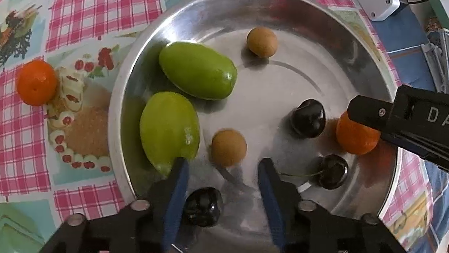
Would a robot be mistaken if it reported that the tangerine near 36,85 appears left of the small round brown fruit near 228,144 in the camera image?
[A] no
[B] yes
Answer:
A
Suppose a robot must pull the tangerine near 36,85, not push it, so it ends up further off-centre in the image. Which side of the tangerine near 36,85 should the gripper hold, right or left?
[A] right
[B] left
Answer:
B
